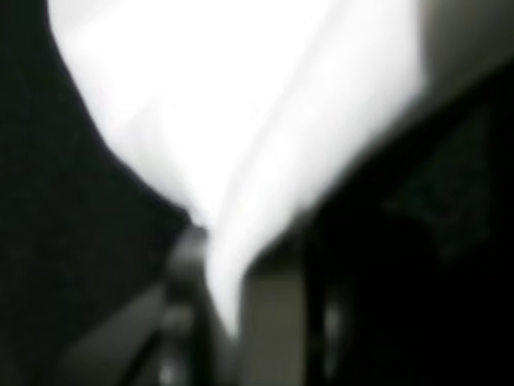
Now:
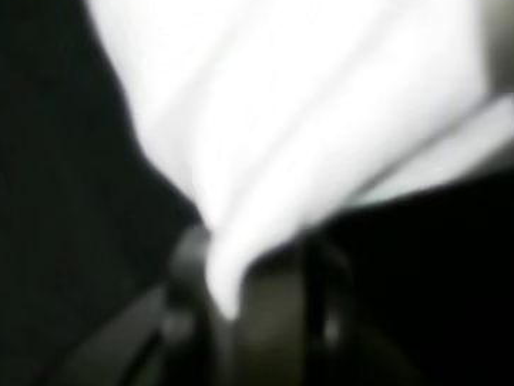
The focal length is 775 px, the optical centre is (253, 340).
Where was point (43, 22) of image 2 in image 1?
out of view
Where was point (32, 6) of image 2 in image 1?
out of view
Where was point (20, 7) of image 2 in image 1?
out of view
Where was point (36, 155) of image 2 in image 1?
out of view
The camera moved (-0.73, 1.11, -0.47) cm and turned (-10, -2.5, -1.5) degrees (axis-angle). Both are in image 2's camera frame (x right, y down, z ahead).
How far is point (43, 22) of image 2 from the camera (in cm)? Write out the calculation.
In image 1: out of view, so can't triangulate
Depth by eye ≈ 19.3 cm
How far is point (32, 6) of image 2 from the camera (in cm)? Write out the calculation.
In image 1: out of view, so can't triangulate
Depth by eye ≈ 19.5 cm
